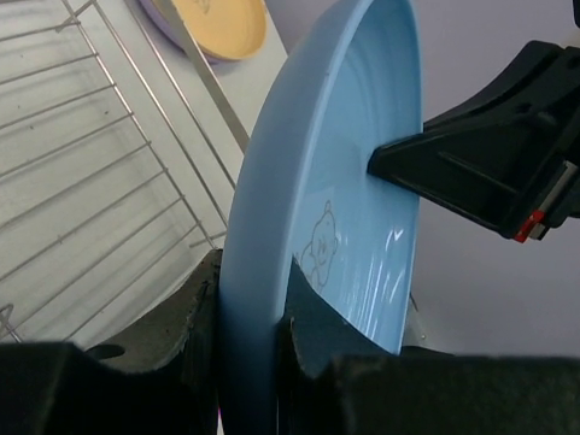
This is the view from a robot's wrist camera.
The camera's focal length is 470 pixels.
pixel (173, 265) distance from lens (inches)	17.5
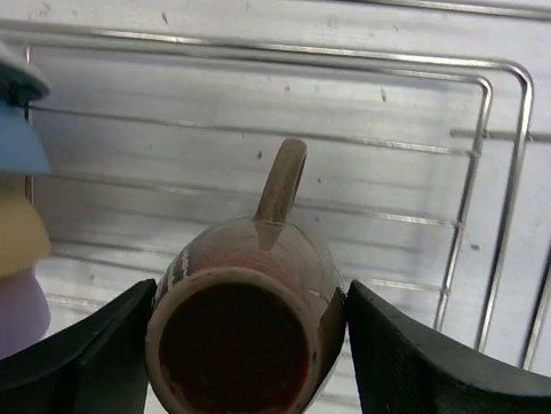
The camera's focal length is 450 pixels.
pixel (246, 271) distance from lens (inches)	4.0
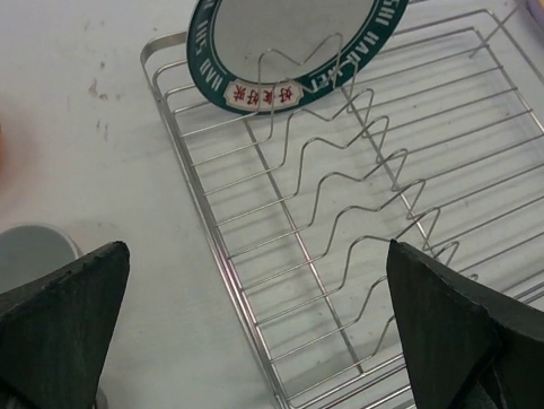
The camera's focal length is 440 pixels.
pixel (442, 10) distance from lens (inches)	21.0
